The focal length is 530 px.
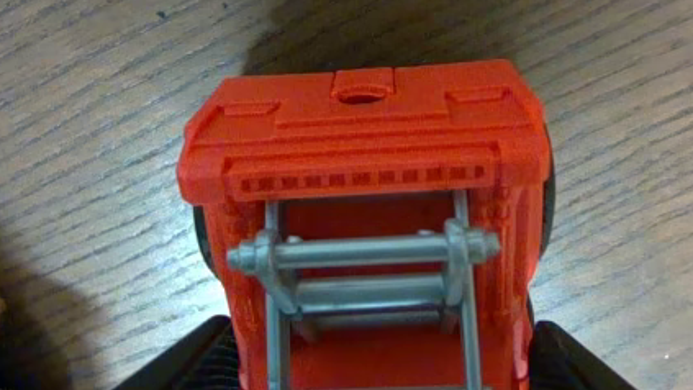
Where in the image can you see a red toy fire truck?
(367, 204)

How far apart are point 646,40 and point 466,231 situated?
2.60 inches

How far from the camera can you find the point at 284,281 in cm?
7.8

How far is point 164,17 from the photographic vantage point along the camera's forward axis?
10.7 centimetres

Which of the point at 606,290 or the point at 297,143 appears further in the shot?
the point at 606,290

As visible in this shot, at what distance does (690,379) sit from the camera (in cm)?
14.3

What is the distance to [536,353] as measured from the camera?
9.0 centimetres

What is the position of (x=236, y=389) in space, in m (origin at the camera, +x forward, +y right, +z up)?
(0.092, -0.018, -0.033)

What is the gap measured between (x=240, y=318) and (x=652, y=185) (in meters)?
0.096

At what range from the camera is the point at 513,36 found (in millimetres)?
105

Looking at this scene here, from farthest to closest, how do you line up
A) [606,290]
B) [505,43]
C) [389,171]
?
[606,290], [505,43], [389,171]

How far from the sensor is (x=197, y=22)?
0.108m

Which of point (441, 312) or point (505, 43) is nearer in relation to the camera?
point (441, 312)

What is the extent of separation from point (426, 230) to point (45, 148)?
0.091 m

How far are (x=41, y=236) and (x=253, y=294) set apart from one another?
0.255ft

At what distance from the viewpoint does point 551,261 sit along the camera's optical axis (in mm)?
128

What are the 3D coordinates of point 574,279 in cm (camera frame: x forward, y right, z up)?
(13.0, 5.7, -2.1)

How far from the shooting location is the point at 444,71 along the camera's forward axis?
0.090 m
